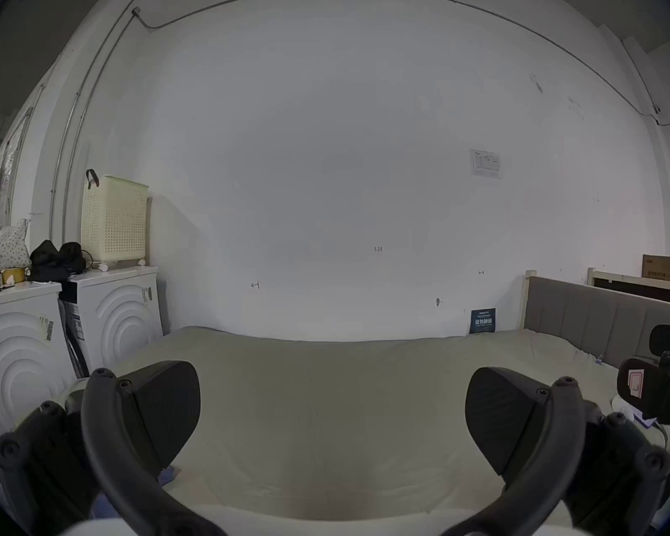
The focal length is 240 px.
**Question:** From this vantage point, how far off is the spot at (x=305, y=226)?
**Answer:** 46.6 inches or so.

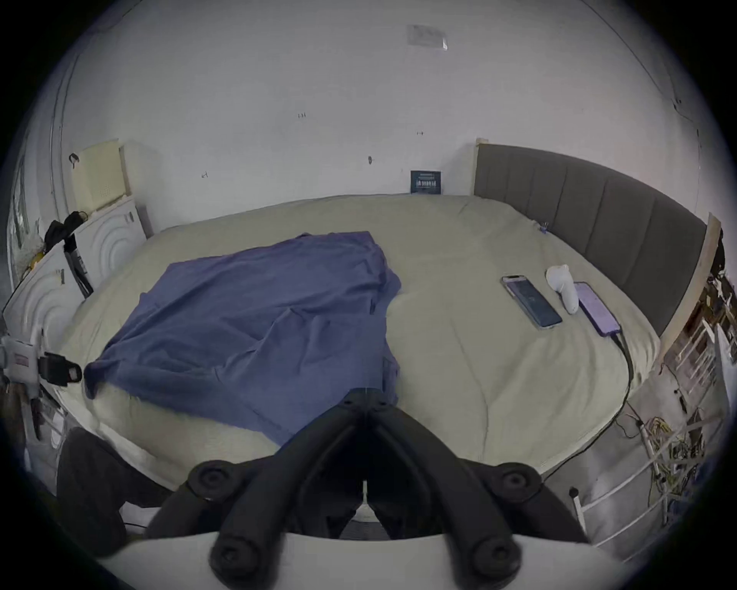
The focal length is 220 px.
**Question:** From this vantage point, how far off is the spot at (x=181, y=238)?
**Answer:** 30.1 inches or so.

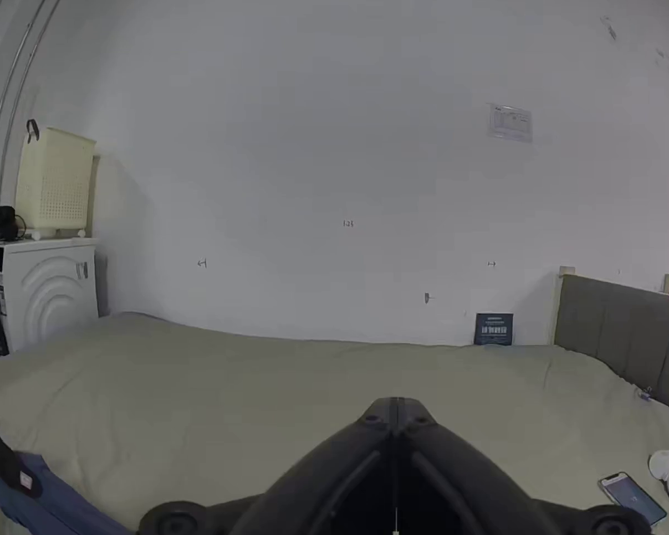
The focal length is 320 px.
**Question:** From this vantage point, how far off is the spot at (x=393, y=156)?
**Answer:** 47.6 inches or so.

